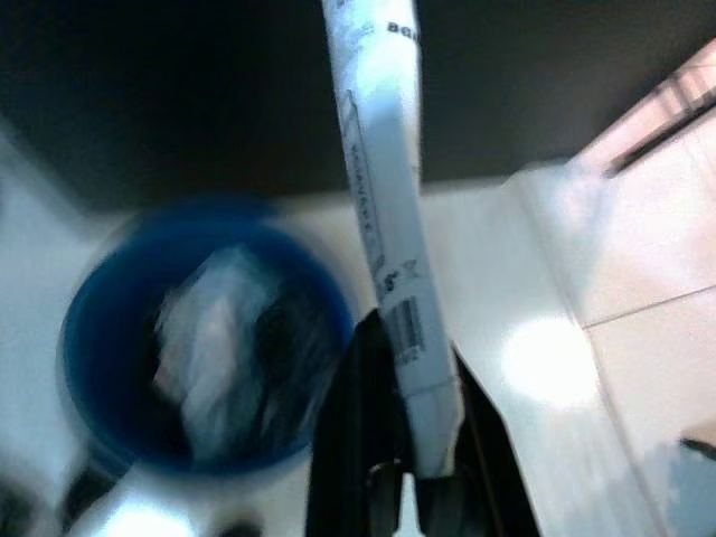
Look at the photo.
By my estimate, the point at (558,278) is 92.3 cm from the camera.
The estimated depth of the white tube at (380,190) from the camera is 7.7 cm.
Measured from the camera, the point at (553,425) is 82.3 cm away.
In camera coordinates, the point at (572,176) has a depth of 101.2 cm.
